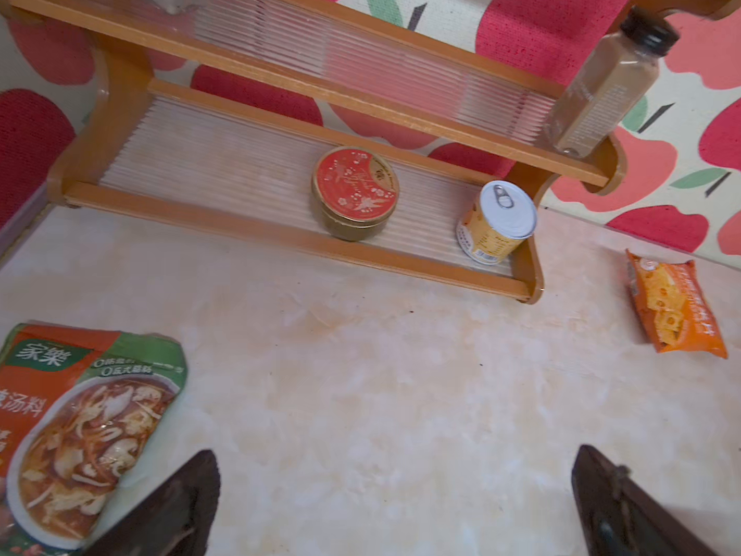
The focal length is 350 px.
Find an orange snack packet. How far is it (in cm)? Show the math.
Location: (676, 316)
Edge pixels: (639, 317), (702, 294)
Size in the image = sqrt((702 - 639)^2 + (317 - 294)^2) = 67 px
Actual size: about 9.0 cm
Distance = focal length * actual size / size in the image = 350 * 9.0 / 67 = 47.0 cm
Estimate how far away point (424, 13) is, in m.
0.395
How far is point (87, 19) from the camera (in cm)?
23.7
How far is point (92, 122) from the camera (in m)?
0.334
